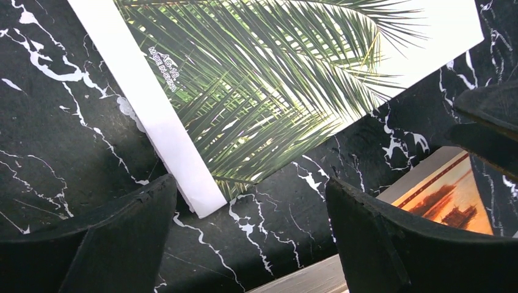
### Teleop check — nudging the hand 2 centimetres forward, would it still be short of the thin orange book?
yep

### Tell the distance of the fingers tips to the cover near <274, 69>. Roughly is fine.
7 centimetres

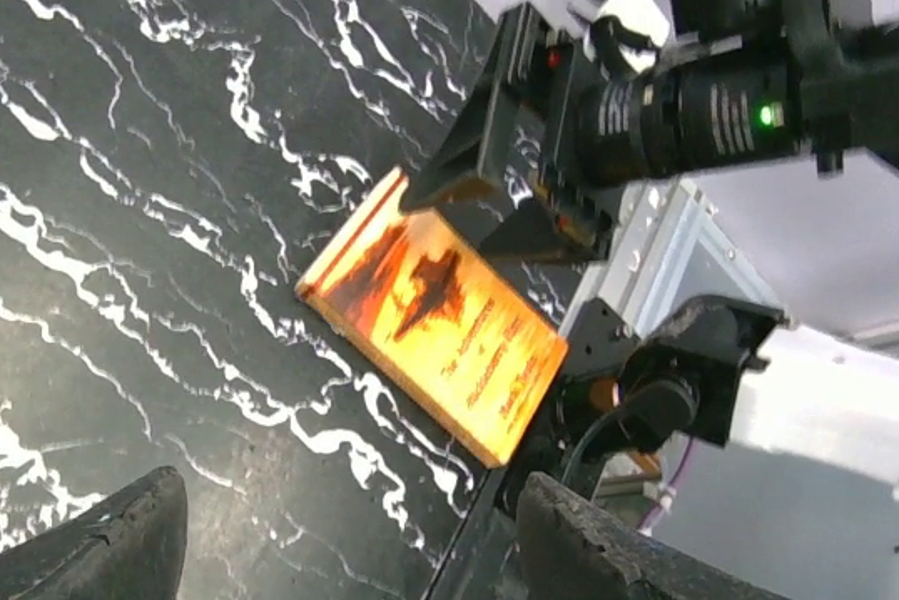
### Teleop check — nudging the hand 50 centimetres forward, would it still be short of the orange book?
nope

